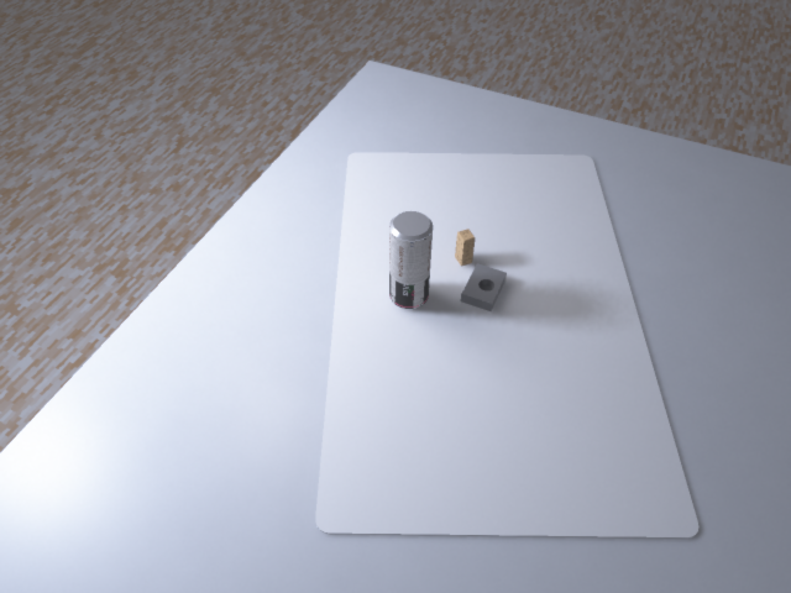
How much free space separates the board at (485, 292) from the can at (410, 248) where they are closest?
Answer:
4 cm
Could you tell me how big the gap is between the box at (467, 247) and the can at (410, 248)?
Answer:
7 cm
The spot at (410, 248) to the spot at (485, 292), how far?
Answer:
14 cm
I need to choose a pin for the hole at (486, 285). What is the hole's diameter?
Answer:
2 cm
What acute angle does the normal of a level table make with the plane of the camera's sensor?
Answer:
48°
